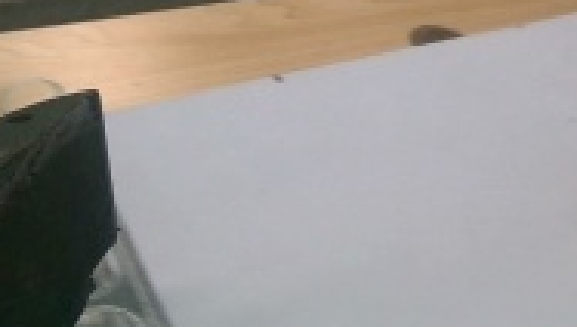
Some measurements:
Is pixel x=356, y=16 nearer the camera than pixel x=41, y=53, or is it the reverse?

pixel x=41, y=53

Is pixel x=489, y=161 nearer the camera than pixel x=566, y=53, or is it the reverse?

pixel x=489, y=161

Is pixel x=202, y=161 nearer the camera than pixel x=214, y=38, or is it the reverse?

pixel x=202, y=161

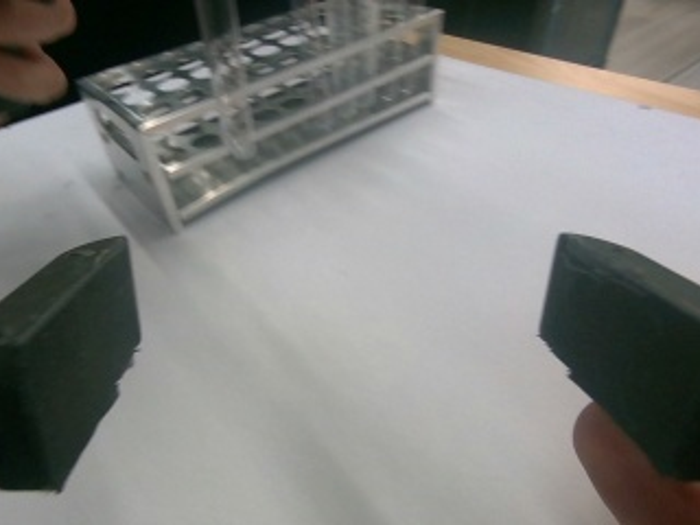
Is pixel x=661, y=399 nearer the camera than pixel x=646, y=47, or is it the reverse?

pixel x=661, y=399

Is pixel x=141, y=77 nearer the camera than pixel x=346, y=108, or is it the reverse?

pixel x=141, y=77

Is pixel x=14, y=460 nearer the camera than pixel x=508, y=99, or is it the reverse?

pixel x=14, y=460

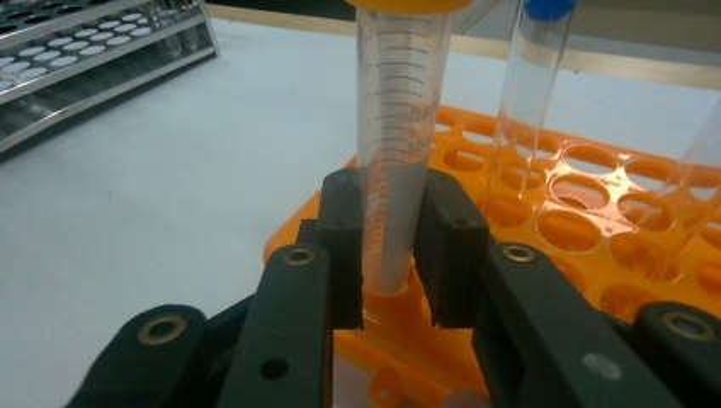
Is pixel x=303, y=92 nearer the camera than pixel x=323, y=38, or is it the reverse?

pixel x=303, y=92

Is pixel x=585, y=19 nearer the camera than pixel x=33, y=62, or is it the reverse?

pixel x=33, y=62

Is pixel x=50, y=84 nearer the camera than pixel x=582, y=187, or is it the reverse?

pixel x=582, y=187

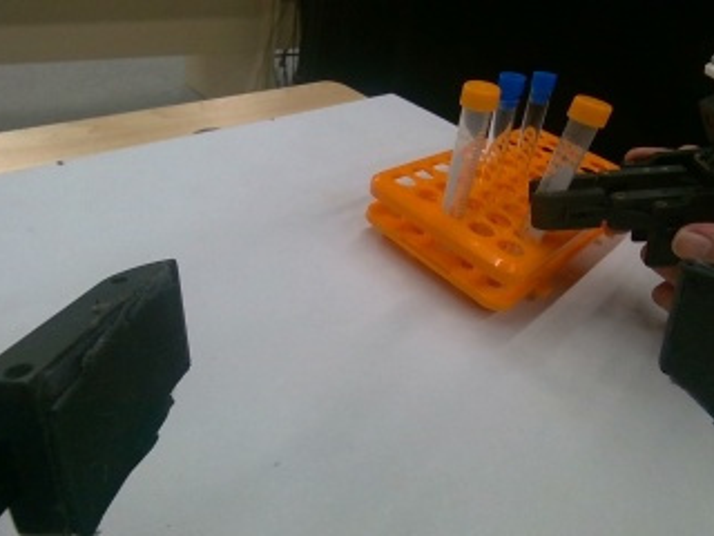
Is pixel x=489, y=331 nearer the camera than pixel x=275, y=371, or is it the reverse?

pixel x=275, y=371

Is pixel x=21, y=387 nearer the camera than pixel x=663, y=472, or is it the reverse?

pixel x=21, y=387

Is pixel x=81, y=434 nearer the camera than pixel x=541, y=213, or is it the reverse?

pixel x=81, y=434

